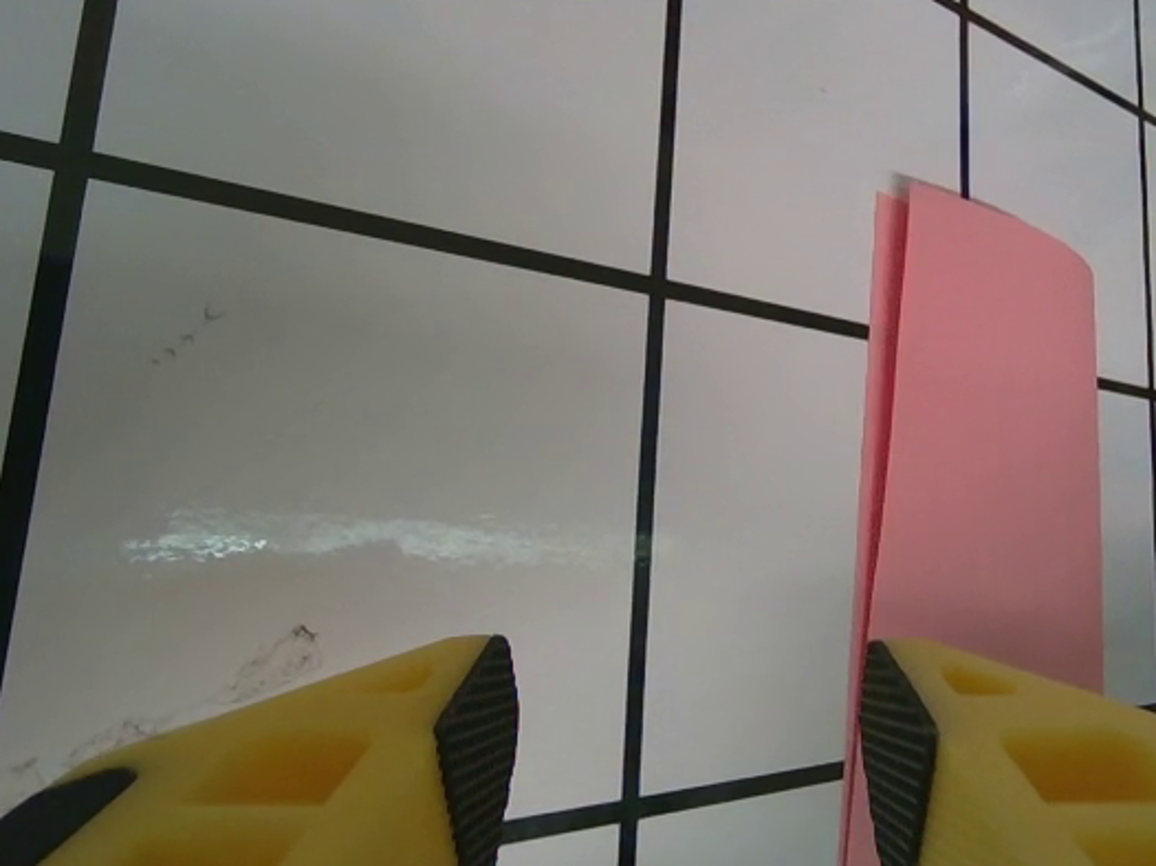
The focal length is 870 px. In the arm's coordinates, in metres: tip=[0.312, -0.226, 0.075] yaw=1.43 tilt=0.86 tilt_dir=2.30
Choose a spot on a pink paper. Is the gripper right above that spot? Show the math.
Pink paper: at (980, 485)
Spot straight below the gripper: (450, 612)
Gap right in the image ≈ 0.144 m
Gap up in the image ≈ 0.021 m
Image right, in the arm's axes = (cos(yaw), sin(yaw)) = (cos(1.43), sin(1.43)) = (0.140, 0.990)
Image up, in the arm's axes = (-sin(yaw), cos(yaw)) = (-0.990, 0.140)
Move = gap right * image right + gap up * image up = 0.144 * (0.140, 0.990) + 0.021 * (-0.990, 0.140) = (-0.001, 0.145) m
Target = tip + move = (0.312, -0.226) + (-0.001, 0.145) = (0.311, -0.081) m
Distance to move = sqrt((-0.001)^2 + 0.145^2) = 0.145 m
Lined up (within 0.02 m)? 0.145 >= 0.02, so no
